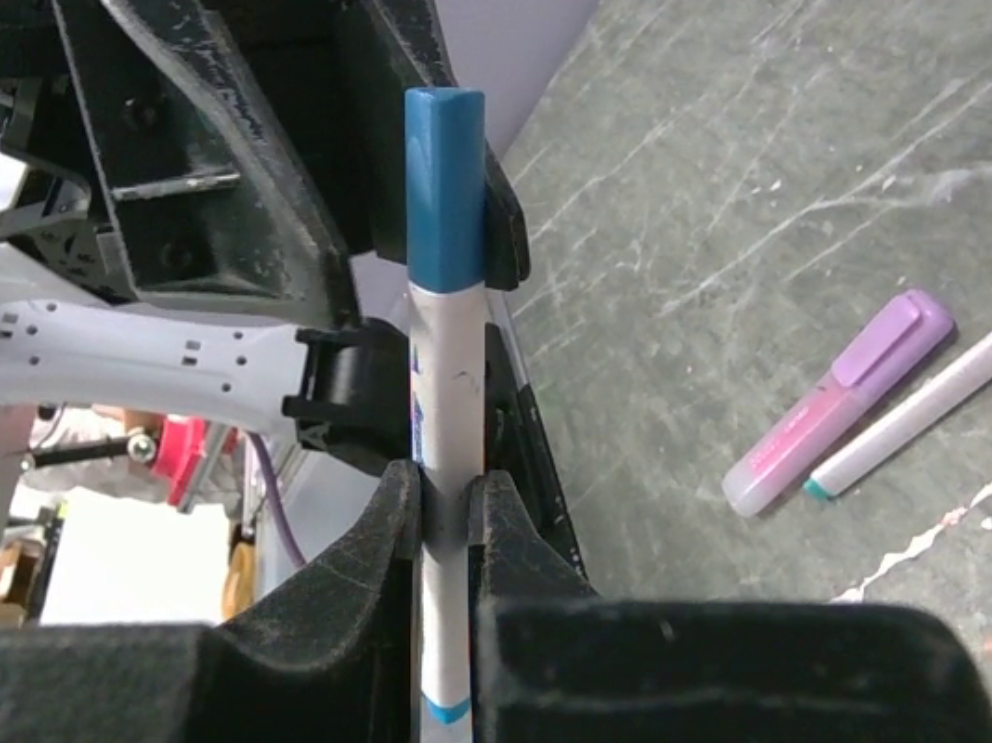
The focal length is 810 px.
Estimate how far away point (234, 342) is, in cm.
47.9
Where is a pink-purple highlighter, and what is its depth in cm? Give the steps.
Position in the image: (901, 335)
Edge pixels: (732, 505), (935, 302)
Apparent size = sqrt((935 - 732)**2 + (505 - 302)**2) = 287 px
True size ~ 11.7 cm
Depth = focal length * true size / apparent size = 810 * 11.7 / 287 = 33.0 cm
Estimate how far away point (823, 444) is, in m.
0.33
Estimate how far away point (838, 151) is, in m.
0.38
